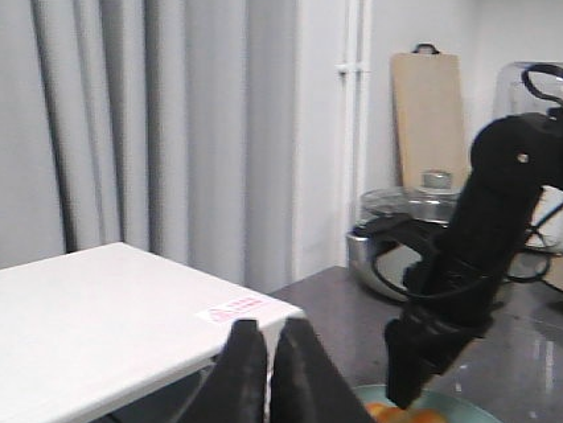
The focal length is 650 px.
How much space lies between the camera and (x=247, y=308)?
0.42 metres

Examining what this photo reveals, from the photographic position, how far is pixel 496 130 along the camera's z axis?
477 mm

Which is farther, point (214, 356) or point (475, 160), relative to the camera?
point (475, 160)

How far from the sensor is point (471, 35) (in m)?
1.29

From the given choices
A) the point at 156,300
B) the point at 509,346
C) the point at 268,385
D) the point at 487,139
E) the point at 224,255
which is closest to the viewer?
the point at 268,385

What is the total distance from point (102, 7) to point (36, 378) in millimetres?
483

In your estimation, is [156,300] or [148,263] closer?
[156,300]

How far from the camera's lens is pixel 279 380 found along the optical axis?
0.09 m

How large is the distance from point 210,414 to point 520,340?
0.83m

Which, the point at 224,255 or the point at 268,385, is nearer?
the point at 268,385

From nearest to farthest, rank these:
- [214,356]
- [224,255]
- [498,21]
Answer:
[214,356]
[224,255]
[498,21]

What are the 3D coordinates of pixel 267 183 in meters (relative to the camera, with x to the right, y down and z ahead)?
(-0.020, -0.040, 0.923)

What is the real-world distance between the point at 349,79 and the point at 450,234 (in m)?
0.54

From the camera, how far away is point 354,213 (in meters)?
1.06

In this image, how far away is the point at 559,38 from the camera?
1224 mm

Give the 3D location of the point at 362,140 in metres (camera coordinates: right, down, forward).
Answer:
(0.129, -0.113, 1.034)

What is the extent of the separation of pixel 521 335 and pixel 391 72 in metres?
0.46

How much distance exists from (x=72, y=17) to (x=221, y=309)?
39.8 cm

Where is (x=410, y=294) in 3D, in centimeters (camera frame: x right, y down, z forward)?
(10.5, 6.7, 53.5)

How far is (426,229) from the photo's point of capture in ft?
1.79

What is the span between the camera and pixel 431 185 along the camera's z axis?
1018mm

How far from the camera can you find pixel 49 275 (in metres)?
0.49

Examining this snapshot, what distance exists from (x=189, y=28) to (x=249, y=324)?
72.2cm
